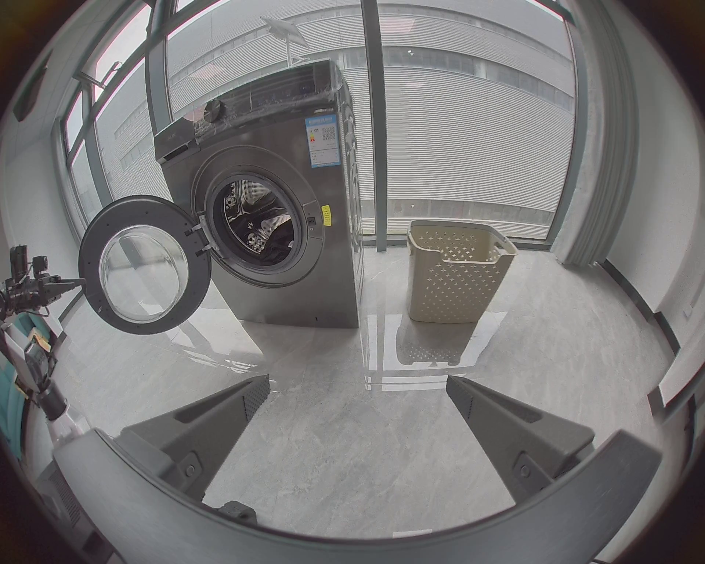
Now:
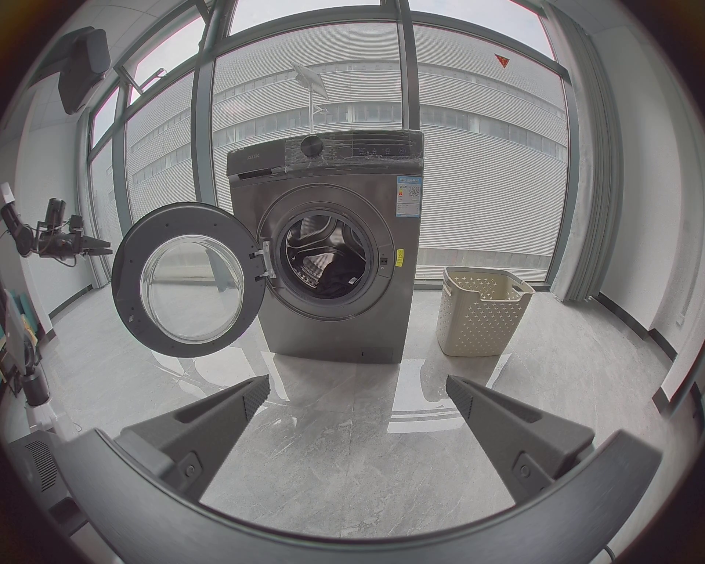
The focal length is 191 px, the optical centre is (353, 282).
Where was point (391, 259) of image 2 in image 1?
[319, 218]
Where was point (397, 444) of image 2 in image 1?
[340, 413]
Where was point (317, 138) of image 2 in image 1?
[217, 101]
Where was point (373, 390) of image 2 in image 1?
[326, 356]
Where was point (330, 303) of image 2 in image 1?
[271, 269]
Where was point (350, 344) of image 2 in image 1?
[302, 309]
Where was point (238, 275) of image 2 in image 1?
[178, 254]
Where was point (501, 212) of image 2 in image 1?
[493, 158]
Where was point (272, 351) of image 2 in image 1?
[239, 318]
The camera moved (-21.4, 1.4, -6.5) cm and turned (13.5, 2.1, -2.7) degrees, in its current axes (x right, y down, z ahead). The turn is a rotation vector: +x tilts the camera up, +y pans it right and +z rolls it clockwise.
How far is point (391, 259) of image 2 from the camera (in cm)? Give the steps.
Match in image 1: (319, 218)
Lens distortion: small
Corrected for the turn = (319, 218) rotated by (-13.5, -2.1, 2.7) degrees = (315, 263)
Parallax in x = 315 − 391 = -76 px
Pixels from centre = 315 − 353 = -38 px
Depth = (focal length × move right − pixels from centre × move ahead) / parallax = (191 × (-21.4) − (-38) × (-6.5)) / (-76) = (-4087.4 − 247) / (-76) = -4334.4 / (-76) = 57.0 cm
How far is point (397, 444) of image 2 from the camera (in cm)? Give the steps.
Match in image 1: (340, 413)
Lens distortion: too large to triangulate
Depth by eye ≈ 46.9 cm
